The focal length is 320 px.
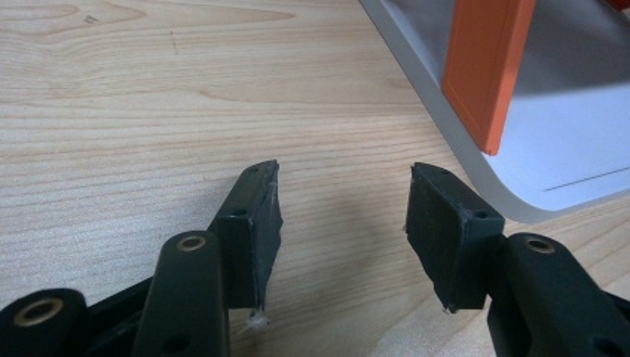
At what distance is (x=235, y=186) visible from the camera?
3.23 inches

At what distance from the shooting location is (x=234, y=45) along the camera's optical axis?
0.486ft

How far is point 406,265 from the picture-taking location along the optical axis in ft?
0.37

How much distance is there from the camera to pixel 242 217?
69 mm

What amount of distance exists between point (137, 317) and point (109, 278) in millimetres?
35

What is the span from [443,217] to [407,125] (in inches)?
3.17

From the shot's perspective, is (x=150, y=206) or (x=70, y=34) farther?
(x=70, y=34)

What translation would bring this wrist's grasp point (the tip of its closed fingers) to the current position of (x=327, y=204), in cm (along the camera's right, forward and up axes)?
(-0.5, 0.4, -0.2)

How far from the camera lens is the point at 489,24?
0.12 meters

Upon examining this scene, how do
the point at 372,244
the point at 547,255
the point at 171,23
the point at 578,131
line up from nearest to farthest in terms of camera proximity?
1. the point at 547,255
2. the point at 372,244
3. the point at 171,23
4. the point at 578,131

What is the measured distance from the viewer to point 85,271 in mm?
88

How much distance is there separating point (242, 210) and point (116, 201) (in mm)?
54

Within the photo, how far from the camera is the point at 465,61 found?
5.27 inches

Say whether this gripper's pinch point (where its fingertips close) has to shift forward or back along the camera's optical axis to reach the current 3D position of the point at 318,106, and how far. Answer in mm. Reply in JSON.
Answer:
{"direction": "forward", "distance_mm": 28}

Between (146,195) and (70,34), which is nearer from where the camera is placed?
(146,195)

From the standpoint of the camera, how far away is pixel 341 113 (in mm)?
142

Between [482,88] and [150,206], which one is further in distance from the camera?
[482,88]

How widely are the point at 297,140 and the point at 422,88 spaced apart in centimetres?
7.3

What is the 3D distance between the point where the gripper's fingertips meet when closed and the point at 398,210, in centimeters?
2.5

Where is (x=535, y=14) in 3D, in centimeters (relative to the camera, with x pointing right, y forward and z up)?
(15.8, 22.9, 11.8)

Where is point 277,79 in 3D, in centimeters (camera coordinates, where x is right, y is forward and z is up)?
(-1.7, 14.3, 4.4)

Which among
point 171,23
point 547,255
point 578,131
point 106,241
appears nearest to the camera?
point 547,255

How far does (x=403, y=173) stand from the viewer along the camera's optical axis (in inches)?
5.26

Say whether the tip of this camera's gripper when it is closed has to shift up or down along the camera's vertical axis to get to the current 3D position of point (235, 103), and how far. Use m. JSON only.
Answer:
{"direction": "up", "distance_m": 0.038}

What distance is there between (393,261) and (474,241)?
46 mm

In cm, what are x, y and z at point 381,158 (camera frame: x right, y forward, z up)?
(2.8, 13.5, 0.9)

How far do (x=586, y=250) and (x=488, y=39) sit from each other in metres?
0.10
